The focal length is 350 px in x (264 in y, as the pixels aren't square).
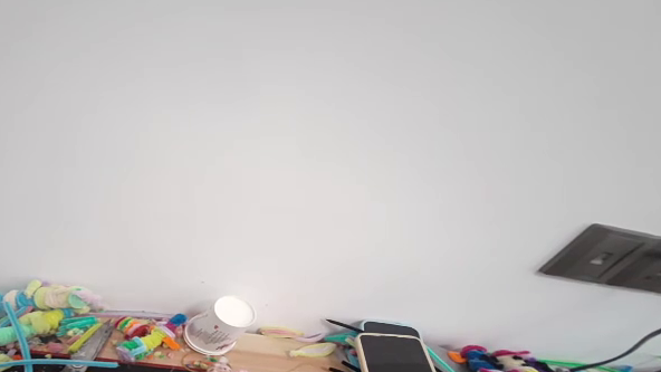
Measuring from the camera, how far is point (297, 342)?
433mm

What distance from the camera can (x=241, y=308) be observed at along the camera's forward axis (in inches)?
13.85

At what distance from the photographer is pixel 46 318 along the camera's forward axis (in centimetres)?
28.6

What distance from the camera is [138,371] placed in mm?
283

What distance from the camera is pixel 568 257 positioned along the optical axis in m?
0.481

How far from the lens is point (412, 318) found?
1.678 feet

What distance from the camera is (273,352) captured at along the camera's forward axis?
0.392 meters

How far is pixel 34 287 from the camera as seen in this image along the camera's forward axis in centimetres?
29.9

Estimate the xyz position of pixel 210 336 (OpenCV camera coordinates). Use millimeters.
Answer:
(-123, 214, 332)

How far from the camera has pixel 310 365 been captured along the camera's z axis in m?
0.391
